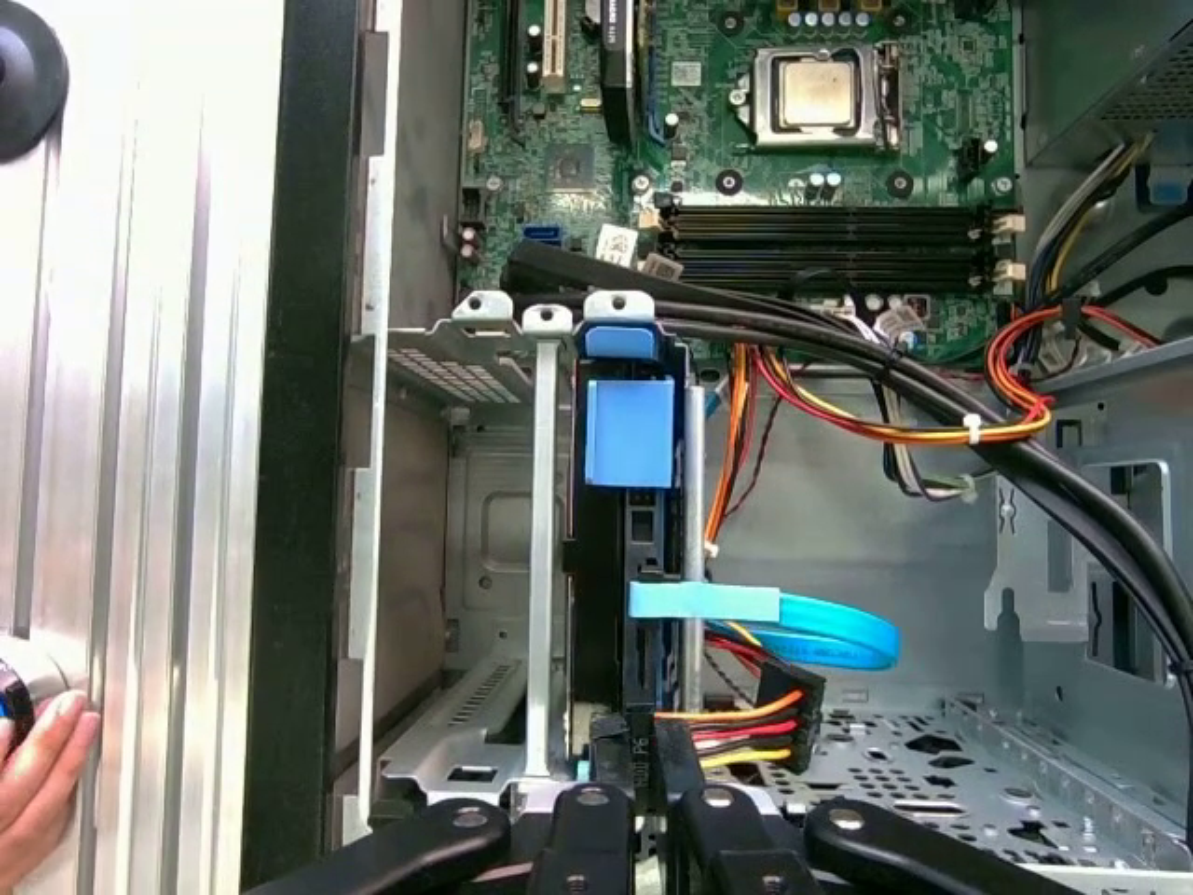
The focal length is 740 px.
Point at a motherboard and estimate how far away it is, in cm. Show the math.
Location: (809, 150)
Opposite edges: (463, 181), (1014, 181)
Apparent size = 1014 - 463 = 551 px
Physical size: about 24.6 cm
Depth = focal length * physical size / apparent size = 740 * 24.6 / 551 = 33.0 cm
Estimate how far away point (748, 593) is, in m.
0.171
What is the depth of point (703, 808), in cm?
11.0
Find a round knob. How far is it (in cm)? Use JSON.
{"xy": [30, 679], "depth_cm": 33.9}
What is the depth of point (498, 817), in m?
0.107
